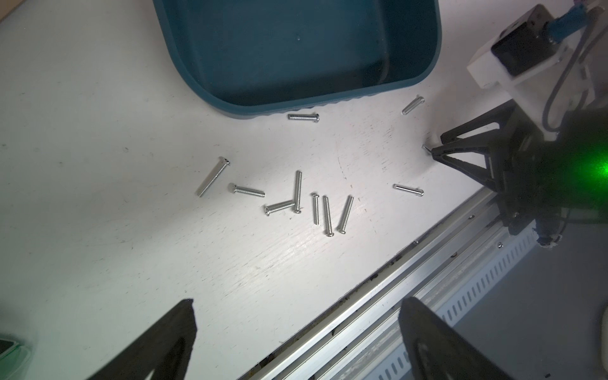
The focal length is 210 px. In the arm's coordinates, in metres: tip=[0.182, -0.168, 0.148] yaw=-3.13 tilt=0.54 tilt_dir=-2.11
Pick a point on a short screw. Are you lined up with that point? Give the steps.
Short screw: pixel (326, 199)
Where the gripper would land: (261, 236)
Error right in the image ≈ 0.073 m
Error up in the image ≈ 0.035 m
Image right, in the arm's axes = (cos(yaw), sin(yaw)) = (cos(-3.13), sin(-3.13)) = (-1.000, -0.012)
Image up, in the arm's axes = (-sin(yaw), cos(yaw)) = (0.012, -1.000)
Move = error right × image right + error up × image up = 0.073 × (-1.000, -0.012) + 0.035 × (0.012, -1.000) = (-0.073, -0.036) m
Target = tip + move = (0.182, -0.168) + (-0.073, -0.036) = (0.109, -0.204) m
Distance to move = √((-0.073)² + (-0.036)²) = 0.081 m
Lined up (within 0.02 m)? 0.081 ≥ 0.02, so no
